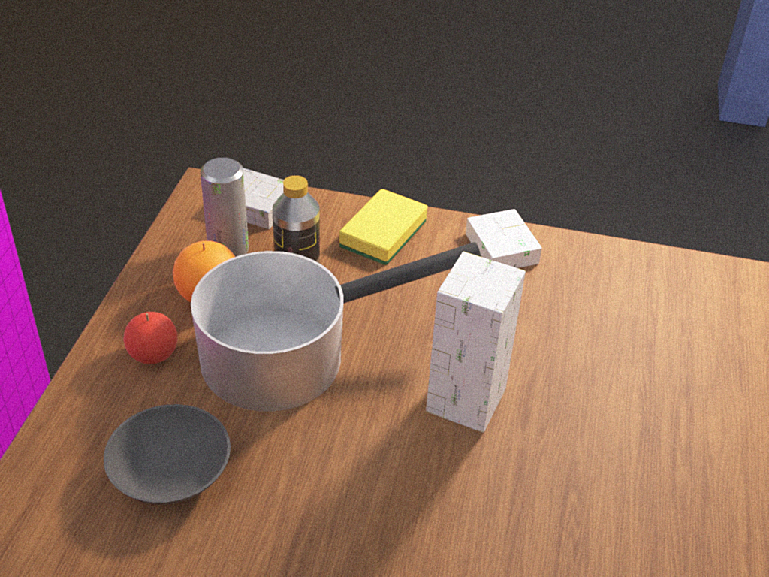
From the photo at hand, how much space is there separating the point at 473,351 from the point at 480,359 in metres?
0.01

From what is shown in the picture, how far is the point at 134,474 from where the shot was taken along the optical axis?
107.5cm

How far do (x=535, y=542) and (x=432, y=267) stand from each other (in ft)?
1.09

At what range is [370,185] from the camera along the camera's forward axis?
2.61 meters

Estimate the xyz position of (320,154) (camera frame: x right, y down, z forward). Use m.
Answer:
(-0.169, -0.354, 2.707)

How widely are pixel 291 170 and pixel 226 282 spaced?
1.46 m

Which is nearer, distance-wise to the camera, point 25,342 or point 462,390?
point 462,390

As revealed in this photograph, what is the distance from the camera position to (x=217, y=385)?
3.786 feet

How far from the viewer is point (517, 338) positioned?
1256mm

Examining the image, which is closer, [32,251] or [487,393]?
[487,393]

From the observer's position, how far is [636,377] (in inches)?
47.79

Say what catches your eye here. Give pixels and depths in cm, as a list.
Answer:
- bowl (167, 454): 109.8 cm
- box (504, 239): 135.5 cm

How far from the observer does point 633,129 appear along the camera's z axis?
9.360 feet

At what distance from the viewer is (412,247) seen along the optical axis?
1379 millimetres

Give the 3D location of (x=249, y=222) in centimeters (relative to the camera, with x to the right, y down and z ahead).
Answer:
(-18.4, -9.1, 140.2)

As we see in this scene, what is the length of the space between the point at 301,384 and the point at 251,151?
5.434 feet

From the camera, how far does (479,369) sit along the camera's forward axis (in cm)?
108.2

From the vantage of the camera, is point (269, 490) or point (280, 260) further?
point (280, 260)
